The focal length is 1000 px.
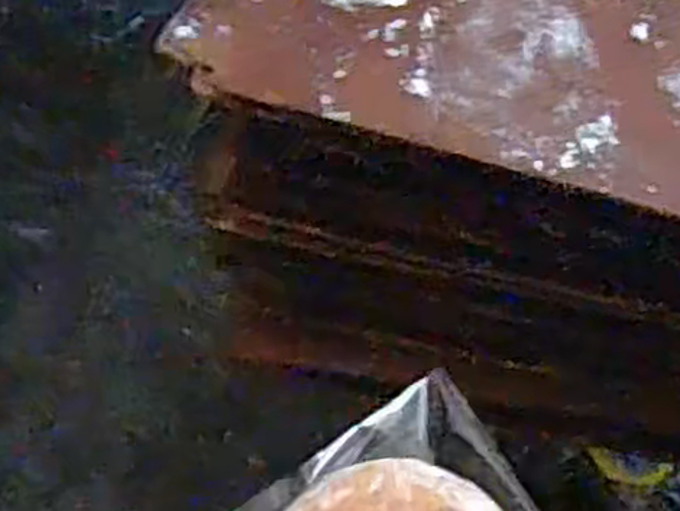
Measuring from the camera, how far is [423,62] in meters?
0.44

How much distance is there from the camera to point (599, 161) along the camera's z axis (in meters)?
0.41

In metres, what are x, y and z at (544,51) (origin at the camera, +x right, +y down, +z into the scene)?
(0.094, -0.093, 0.444)

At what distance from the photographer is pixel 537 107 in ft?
1.39

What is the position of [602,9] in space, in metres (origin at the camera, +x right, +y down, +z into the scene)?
(0.125, -0.117, 0.457)

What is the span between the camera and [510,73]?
43.6 centimetres

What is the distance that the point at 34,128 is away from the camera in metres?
1.47

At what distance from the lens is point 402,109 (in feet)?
1.40

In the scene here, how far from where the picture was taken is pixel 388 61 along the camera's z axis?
44.3cm

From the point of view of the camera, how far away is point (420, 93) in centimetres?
43.2

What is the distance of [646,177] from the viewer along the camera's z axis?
0.40m

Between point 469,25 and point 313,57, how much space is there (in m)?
0.07

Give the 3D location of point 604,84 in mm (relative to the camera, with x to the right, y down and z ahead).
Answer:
(118, -76, 430)
